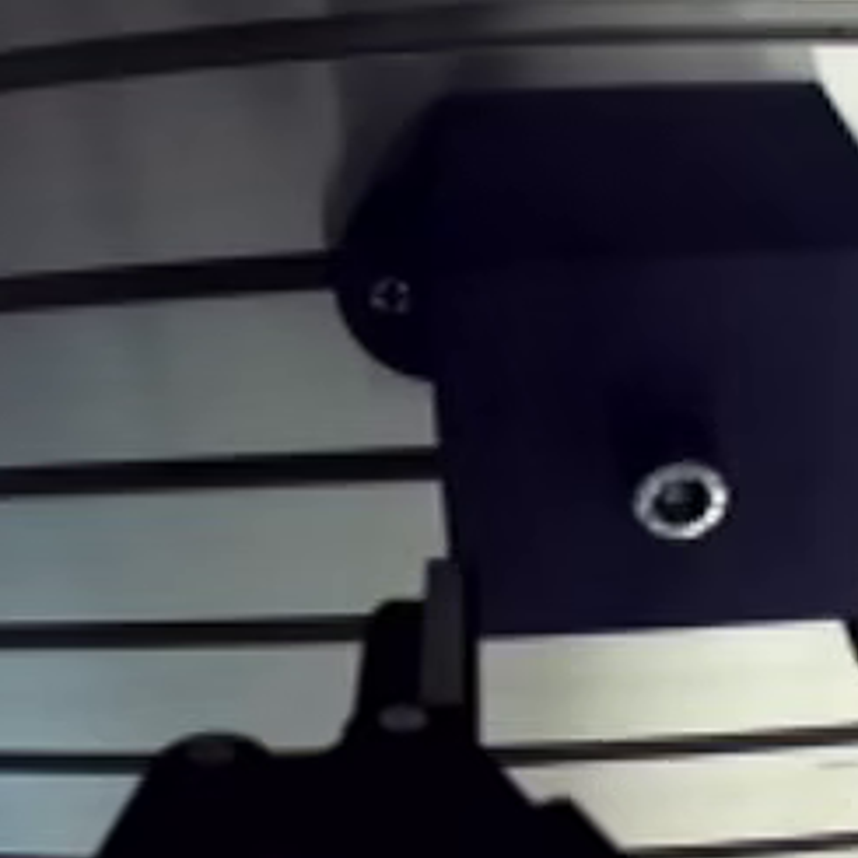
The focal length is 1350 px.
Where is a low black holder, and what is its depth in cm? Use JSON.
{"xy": [632, 250], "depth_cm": 19.5}
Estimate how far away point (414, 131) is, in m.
0.253
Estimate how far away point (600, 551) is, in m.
0.223
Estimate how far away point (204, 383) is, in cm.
28.9
